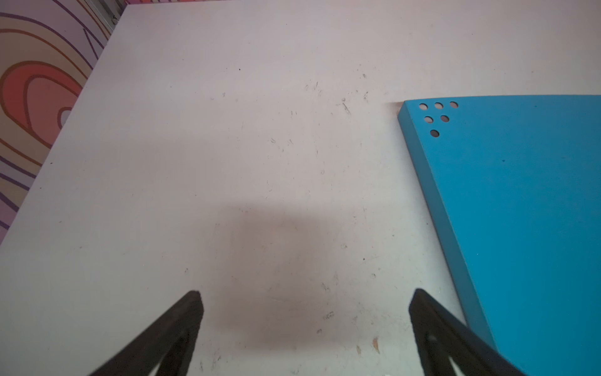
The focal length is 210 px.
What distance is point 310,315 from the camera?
0.15 meters

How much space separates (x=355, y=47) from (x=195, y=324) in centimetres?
30.2

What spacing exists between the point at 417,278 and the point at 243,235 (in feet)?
0.45

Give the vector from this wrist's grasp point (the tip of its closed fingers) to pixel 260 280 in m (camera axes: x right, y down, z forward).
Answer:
(-0.030, 0.016, 0.065)

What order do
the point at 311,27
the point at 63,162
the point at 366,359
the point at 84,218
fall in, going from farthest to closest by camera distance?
the point at 311,27 > the point at 63,162 > the point at 84,218 > the point at 366,359

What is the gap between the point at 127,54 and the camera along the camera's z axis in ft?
0.89

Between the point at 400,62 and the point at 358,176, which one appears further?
the point at 400,62

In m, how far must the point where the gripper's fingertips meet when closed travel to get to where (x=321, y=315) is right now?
0.07

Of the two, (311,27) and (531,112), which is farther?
(311,27)

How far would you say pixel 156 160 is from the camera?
8.04 inches

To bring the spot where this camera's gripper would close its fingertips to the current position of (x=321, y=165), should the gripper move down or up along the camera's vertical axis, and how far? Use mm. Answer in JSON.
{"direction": "up", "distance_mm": 68}

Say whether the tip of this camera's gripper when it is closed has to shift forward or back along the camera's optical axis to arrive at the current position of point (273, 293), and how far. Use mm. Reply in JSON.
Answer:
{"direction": "forward", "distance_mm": 60}

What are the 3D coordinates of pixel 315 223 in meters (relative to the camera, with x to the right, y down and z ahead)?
(0.012, 0.030, 0.175)

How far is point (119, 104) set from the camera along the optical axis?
0.24 metres

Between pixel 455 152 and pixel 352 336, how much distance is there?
0.528ft

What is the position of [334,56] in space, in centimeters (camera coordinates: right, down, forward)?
(4.1, -14.9, 26.0)

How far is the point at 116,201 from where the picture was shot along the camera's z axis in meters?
0.19

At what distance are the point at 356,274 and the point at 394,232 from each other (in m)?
0.04

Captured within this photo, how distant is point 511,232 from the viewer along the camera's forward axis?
0.15 m

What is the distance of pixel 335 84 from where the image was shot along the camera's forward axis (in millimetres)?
240

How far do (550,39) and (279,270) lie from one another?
418 millimetres

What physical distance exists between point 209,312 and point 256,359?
44 mm

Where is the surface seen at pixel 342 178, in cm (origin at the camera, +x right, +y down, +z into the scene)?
(3.7, -0.5, 19.1)

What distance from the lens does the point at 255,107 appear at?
22.8cm

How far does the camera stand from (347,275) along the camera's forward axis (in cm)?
15.8

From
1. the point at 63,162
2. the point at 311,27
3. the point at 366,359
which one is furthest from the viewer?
the point at 311,27
